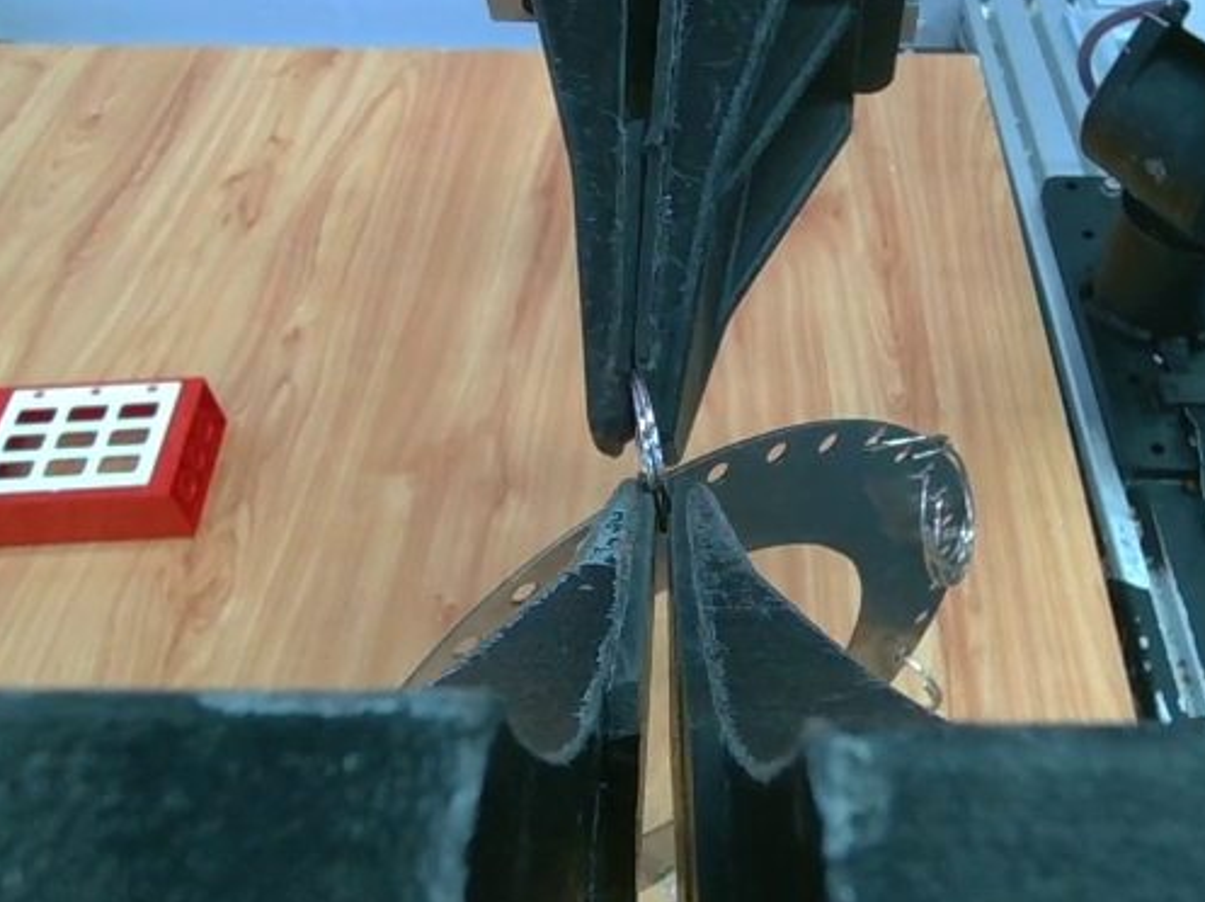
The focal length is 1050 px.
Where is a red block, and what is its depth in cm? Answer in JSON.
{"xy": [86, 459], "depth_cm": 42.7}
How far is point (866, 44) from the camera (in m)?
0.18
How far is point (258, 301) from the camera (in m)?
0.53
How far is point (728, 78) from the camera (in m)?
0.14
